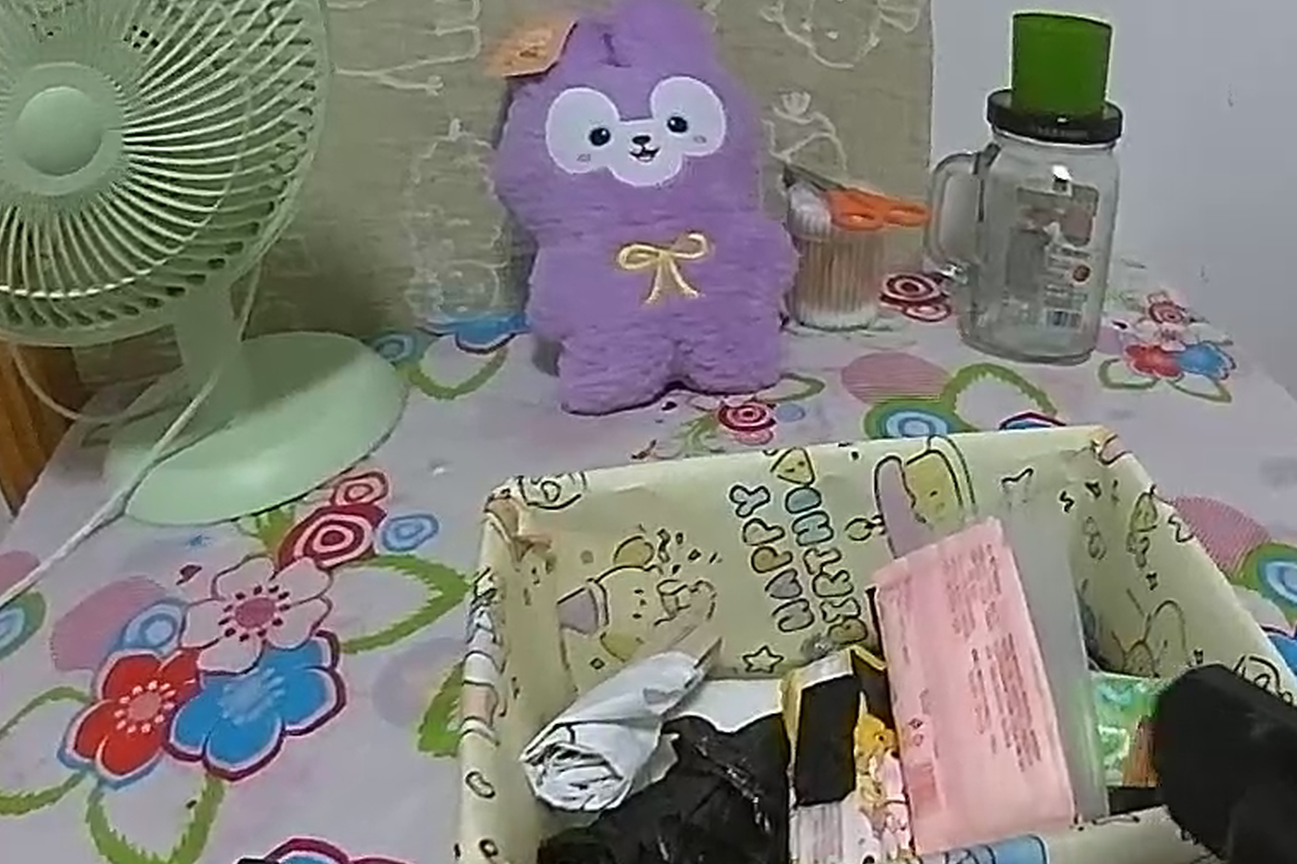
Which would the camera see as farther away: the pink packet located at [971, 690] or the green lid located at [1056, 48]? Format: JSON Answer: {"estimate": "green lid"}
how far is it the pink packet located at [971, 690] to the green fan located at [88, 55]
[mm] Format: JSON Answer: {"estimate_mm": 362}
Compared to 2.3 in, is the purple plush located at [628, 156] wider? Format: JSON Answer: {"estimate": true}
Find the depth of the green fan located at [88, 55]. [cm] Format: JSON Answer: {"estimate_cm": 29.4}
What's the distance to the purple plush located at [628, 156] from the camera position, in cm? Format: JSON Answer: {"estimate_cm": 48.3}
